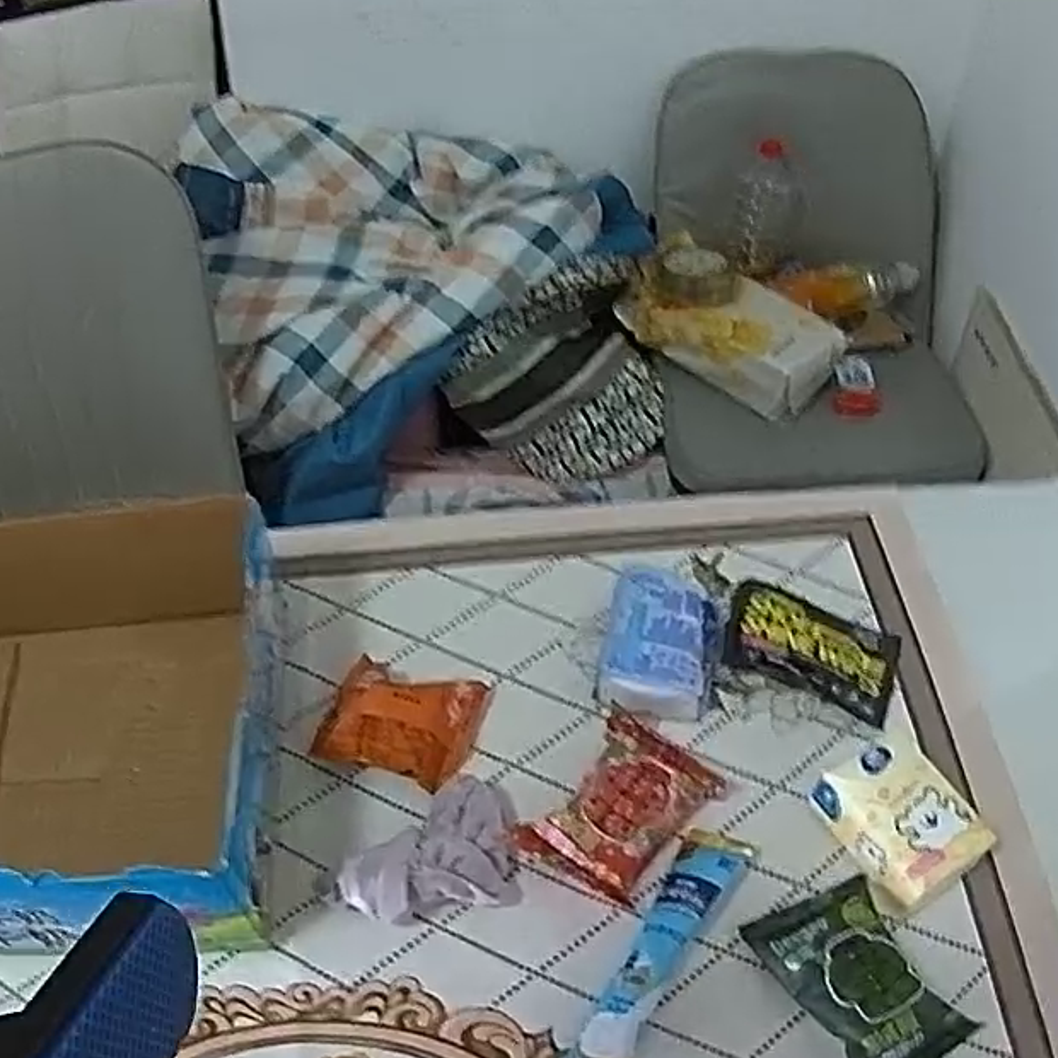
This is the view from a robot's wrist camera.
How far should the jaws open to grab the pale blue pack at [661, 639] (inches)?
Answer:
2.9 in.
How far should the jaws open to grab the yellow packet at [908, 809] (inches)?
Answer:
2.8 in.
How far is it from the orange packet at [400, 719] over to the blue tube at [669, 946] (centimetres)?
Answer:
20.2 cm.
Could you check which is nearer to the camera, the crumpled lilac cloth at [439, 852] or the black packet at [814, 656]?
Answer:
The crumpled lilac cloth.
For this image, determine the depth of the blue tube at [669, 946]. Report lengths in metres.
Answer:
0.542 m.
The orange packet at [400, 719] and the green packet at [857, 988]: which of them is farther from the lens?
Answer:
The orange packet.
